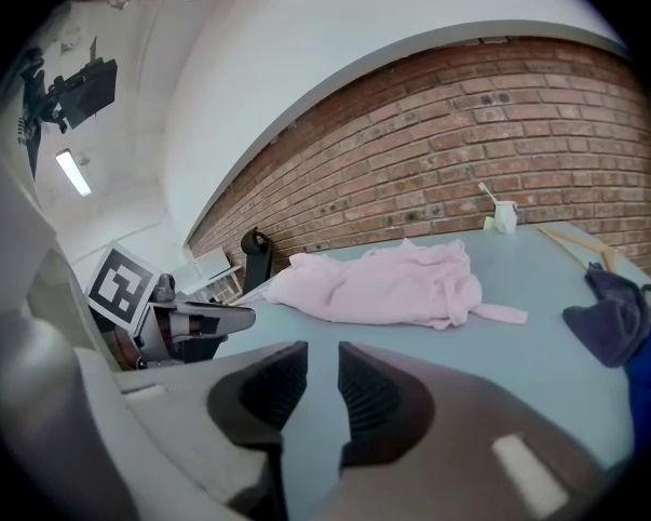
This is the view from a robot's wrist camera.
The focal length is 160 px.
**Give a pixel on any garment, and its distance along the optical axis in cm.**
(x=388, y=283), 30.1 cm

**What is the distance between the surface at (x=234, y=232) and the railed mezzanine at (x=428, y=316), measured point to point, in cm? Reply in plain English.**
I don't see a railed mezzanine.

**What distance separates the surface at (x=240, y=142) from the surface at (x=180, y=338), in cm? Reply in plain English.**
roughly 100.6 cm

